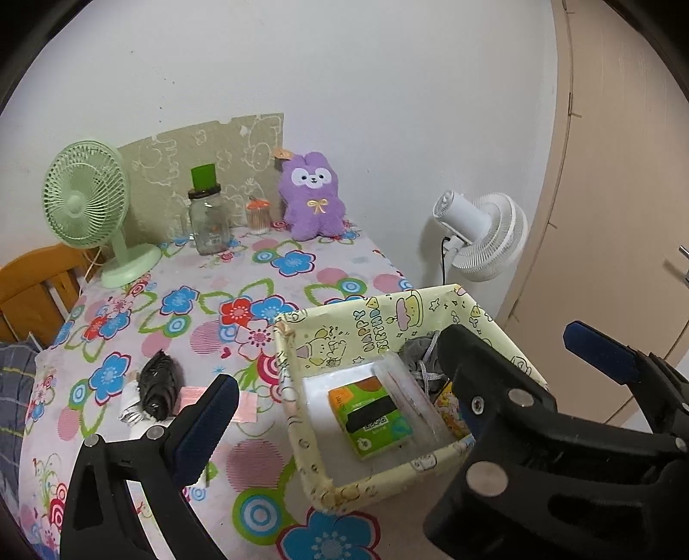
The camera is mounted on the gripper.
I want to know how far the yellow cartoon-printed storage box at (375, 332) is from the point at (333, 356). Use a full sentence.

Taking depth into account, the yellow cartoon-printed storage box at (375, 332) and the point at (333, 356) are 4.8 cm apart.

Depth order question: does the yellow cartoon-printed storage box at (375, 332) come after the floral-clothed counter at (207, 302) going away from the camera? Return a boolean.

false

which is nearer, the point at (351, 119) or the point at (520, 263)
Use a full sentence.

Looking at the point at (351, 119) and the point at (520, 263), the camera sits closer to the point at (351, 119).

From this vantage point, how far off is the point at (452, 346)? Use a full sentence.

From where the picture was taken, the point at (452, 346) is about 8.7 cm away.

the depth at the point at (463, 132)? Use a full sentence.

From where the picture was taken, the point at (463, 132) is about 65.5 cm away.

What is the depth value of the point at (333, 356)? Use a full sentence.

The photo places the point at (333, 356) at a depth of 26.1 cm.

